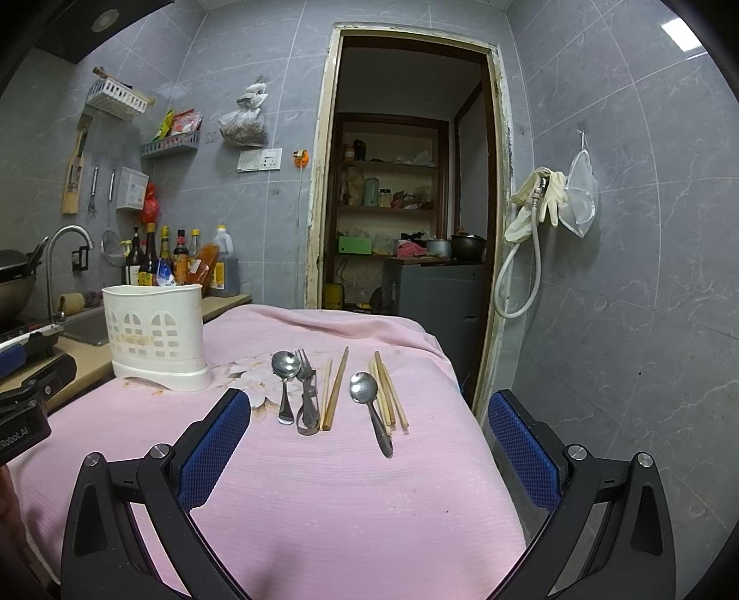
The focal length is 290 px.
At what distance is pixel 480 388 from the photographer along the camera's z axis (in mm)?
1127

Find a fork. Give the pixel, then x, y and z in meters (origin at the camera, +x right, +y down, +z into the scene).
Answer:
(306, 393), at (-0.074, 0.104, 0.334)

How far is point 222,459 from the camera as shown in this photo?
0.08 m

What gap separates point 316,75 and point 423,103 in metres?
1.50

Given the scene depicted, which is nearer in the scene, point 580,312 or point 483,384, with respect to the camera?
point 580,312

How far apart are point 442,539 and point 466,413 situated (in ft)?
0.58

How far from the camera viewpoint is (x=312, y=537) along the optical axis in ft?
0.45

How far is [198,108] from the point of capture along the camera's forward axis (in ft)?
2.73

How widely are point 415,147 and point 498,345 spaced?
6.180 feet

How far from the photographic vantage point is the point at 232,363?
396mm

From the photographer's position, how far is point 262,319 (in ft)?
2.02

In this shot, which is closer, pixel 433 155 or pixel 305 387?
pixel 305 387

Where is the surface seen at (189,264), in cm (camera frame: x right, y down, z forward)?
(-66.6, -16.6, 91.0)

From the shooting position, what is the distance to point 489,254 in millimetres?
1077

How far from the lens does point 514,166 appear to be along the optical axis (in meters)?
0.91

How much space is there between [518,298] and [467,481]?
38.45 inches

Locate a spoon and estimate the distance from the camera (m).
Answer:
[284,380], 0.367 m

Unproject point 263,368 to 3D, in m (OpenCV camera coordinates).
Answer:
(-0.151, 0.088, 0.392)

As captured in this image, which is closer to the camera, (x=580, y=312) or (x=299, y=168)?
(x=580, y=312)

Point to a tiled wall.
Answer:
(623, 323)
